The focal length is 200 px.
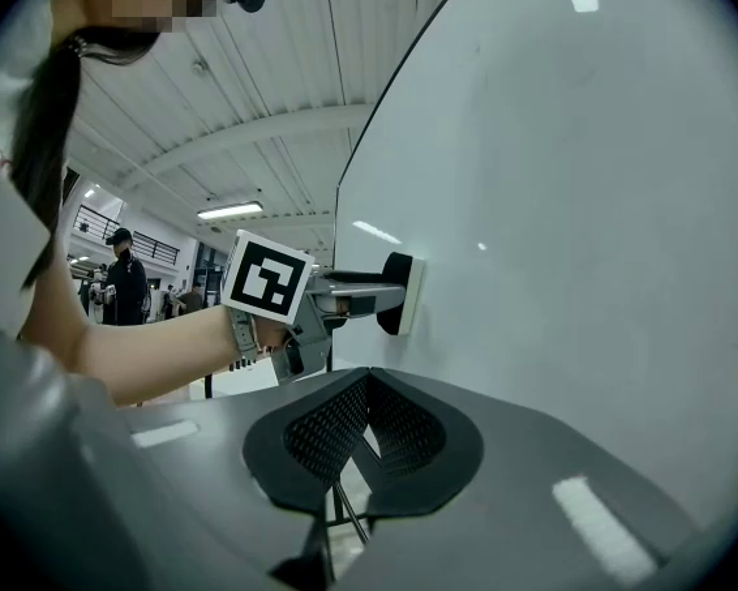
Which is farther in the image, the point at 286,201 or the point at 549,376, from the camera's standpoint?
the point at 286,201

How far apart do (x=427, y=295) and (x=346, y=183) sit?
59.7 centimetres

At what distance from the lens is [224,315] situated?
176 mm

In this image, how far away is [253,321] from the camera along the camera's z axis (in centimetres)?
17.2

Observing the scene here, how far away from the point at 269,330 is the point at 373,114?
597mm

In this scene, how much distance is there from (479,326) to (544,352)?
0.063 meters

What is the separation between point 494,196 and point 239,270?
23.0 centimetres

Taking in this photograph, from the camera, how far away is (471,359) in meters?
0.174

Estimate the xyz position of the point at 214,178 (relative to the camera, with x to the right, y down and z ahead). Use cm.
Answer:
(-200.1, -145.8, 189.6)

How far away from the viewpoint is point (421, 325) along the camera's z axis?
0.249m

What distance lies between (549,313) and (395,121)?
0.431 metres

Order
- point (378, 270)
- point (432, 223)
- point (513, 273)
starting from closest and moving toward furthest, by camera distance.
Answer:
point (513, 273), point (432, 223), point (378, 270)

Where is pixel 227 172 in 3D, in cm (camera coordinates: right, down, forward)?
(-175.1, -146.2, 185.1)

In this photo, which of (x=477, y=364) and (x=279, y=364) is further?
(x=279, y=364)

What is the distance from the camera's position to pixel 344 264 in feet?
1.989

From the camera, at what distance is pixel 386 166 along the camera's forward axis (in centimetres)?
35.4

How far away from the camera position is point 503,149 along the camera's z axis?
0.427ft

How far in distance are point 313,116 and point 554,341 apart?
1.924 m

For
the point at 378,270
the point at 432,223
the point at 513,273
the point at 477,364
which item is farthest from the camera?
the point at 378,270

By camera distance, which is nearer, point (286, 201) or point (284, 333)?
point (284, 333)

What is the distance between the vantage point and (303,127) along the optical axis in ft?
4.059

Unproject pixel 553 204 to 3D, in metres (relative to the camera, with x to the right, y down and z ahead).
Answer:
(0.134, -0.064, 0.101)

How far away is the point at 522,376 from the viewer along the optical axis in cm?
12.5
